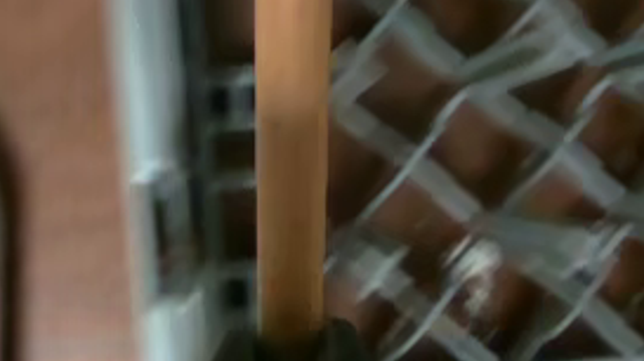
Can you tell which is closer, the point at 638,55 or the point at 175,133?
the point at 175,133

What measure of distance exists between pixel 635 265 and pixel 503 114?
74 mm

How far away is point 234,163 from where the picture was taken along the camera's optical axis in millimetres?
274

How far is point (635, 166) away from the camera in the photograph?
0.959ft

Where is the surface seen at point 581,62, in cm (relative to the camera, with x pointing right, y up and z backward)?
(9.5, 4.4, -28.5)

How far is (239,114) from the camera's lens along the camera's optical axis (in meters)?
0.272

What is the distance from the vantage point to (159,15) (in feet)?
0.626

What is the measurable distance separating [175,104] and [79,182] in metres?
0.083

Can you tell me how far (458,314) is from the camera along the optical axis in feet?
0.931

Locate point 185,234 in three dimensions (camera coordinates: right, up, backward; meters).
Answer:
(-0.038, -0.014, -0.210)

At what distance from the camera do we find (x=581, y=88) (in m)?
0.285

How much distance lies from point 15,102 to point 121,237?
63 mm

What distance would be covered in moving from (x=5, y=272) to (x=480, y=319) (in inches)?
6.77

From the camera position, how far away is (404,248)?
0.928 feet

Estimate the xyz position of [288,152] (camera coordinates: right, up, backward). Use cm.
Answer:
(-0.4, 0.3, -8.3)

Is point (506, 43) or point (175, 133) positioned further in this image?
point (506, 43)

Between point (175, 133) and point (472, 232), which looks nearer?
point (175, 133)

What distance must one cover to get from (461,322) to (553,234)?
0.152 ft

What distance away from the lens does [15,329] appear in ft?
0.901

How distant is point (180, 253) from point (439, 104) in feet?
0.404

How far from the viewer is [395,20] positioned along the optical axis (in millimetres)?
277
